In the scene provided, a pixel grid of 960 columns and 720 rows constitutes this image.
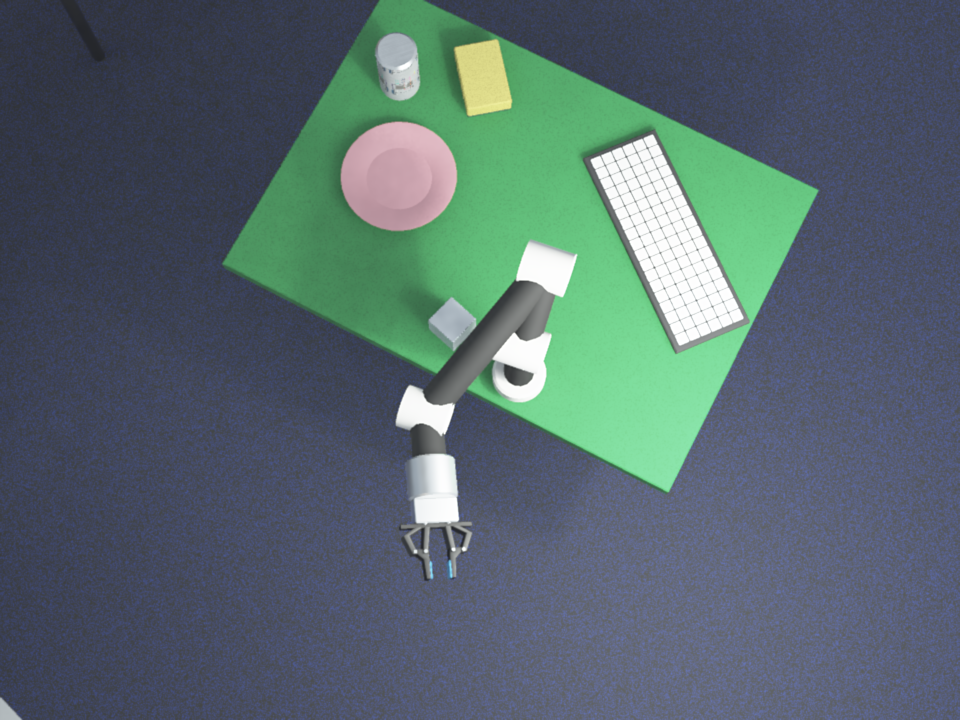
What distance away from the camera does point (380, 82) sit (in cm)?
239.6

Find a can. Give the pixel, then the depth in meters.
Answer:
(397,66), 2.303 meters

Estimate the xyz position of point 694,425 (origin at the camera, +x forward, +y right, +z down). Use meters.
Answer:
(2.285, 0.336, 0.103)

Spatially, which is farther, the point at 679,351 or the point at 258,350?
the point at 258,350

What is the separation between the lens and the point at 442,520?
6.768ft

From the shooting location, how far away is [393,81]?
7.697ft

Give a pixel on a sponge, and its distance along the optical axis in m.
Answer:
[482,78], 2.393 m

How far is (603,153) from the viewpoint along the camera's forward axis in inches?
93.80

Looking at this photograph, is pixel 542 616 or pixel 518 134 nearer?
pixel 518 134

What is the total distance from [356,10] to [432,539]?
119.4 cm

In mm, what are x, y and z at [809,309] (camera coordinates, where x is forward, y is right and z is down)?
(3084, 697, -107)

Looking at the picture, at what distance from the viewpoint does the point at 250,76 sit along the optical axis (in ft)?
10.544

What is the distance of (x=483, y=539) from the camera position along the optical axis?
9.722 ft

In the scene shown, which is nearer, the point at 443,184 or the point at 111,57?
the point at 443,184

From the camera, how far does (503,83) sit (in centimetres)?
239.1

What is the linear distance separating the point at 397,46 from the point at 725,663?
4.577 ft

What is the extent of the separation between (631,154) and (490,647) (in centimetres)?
107.6

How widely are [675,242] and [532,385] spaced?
0.335 meters

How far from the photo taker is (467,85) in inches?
94.08
